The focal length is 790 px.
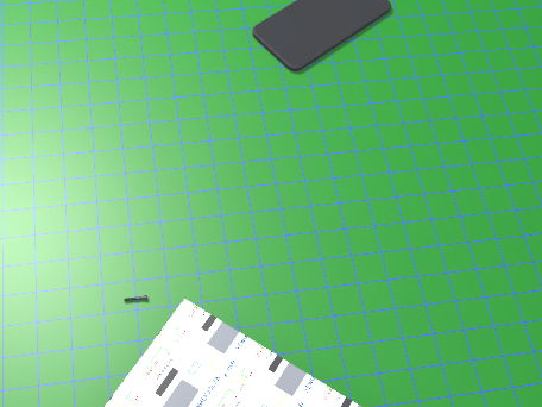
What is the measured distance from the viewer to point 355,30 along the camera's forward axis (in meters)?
0.864

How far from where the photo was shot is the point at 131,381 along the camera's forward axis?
24.51 inches

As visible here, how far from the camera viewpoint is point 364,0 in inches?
34.86

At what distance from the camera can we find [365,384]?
67.1 cm

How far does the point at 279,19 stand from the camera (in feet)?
2.829

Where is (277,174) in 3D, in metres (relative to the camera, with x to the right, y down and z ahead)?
(0.006, -0.028, 0.772)

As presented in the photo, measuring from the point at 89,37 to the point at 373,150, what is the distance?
1.054 feet

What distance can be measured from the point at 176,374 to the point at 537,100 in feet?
1.584

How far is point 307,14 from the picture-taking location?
0.869m

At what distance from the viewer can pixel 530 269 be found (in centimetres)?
73.9

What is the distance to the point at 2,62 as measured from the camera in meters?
0.817

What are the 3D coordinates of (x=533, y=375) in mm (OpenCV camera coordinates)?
(228, 149, 686)
